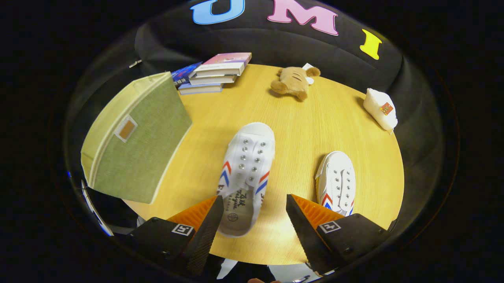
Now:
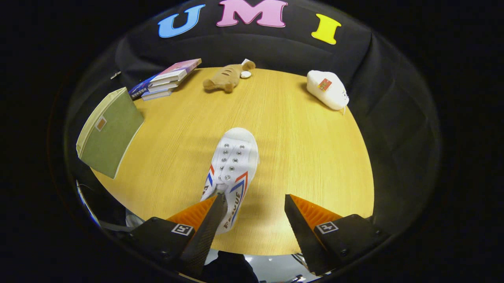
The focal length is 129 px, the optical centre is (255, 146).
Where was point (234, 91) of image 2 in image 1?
[305, 100]
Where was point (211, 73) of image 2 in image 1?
[263, 72]
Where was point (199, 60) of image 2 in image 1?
[250, 55]
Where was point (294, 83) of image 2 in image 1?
[349, 95]
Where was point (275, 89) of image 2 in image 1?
[339, 101]
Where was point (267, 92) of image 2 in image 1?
[335, 105]
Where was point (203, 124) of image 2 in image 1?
[290, 139]
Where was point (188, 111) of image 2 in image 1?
[261, 118]
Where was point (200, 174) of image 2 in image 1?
hidden
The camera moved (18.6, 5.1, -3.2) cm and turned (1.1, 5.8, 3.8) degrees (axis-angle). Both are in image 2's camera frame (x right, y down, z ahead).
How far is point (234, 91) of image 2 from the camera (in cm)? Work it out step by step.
In image 1: (305, 100)
Lens distortion: too large to triangulate
Depth by eye ~ 42.3 cm
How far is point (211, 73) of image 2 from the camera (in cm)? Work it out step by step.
In image 1: (263, 72)
Lens distortion: too large to triangulate
Depth by eye ~ 53.6 cm
